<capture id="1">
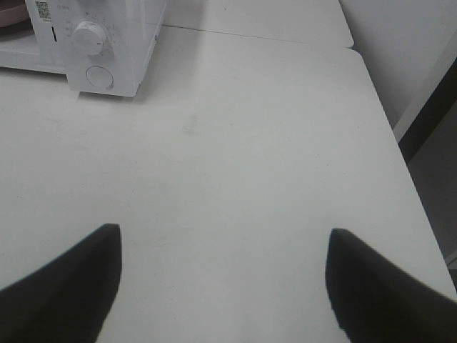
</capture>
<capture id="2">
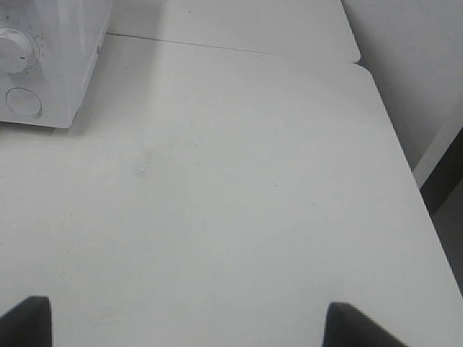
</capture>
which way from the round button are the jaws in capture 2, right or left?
right
